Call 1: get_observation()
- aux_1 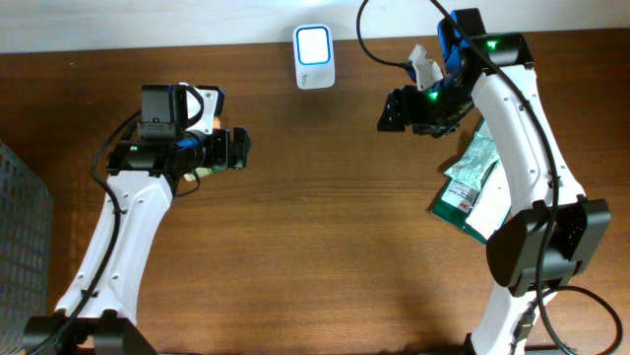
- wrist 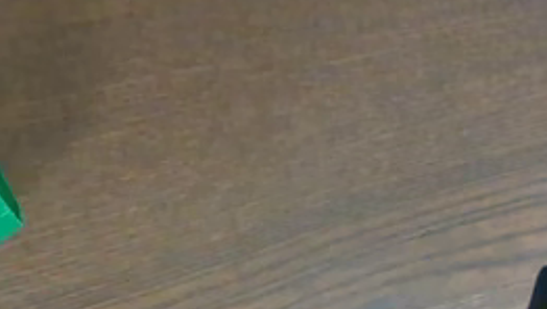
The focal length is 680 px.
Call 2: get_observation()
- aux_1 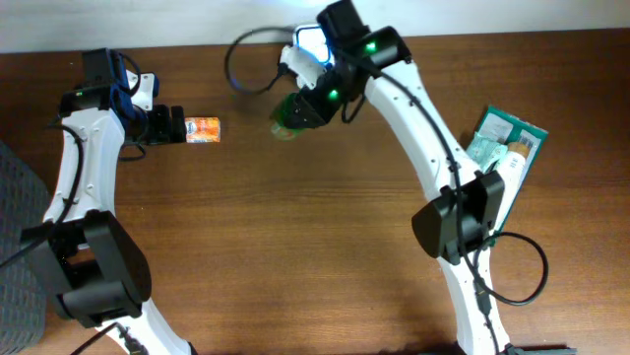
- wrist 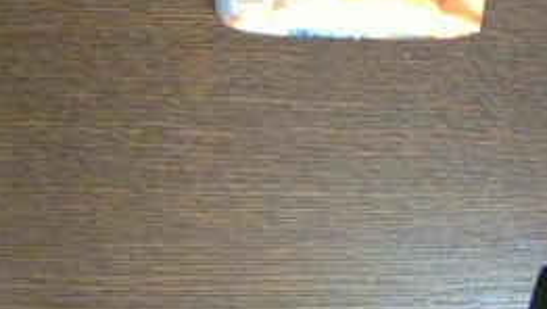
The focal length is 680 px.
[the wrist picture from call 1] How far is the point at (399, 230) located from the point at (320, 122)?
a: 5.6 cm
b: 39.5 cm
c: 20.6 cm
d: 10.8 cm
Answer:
a
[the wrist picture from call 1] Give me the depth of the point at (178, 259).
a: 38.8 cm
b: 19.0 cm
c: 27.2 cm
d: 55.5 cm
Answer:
c
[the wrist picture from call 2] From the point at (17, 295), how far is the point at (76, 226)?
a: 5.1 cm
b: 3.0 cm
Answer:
b
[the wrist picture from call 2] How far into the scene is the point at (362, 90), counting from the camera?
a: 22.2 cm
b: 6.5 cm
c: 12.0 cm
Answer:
a
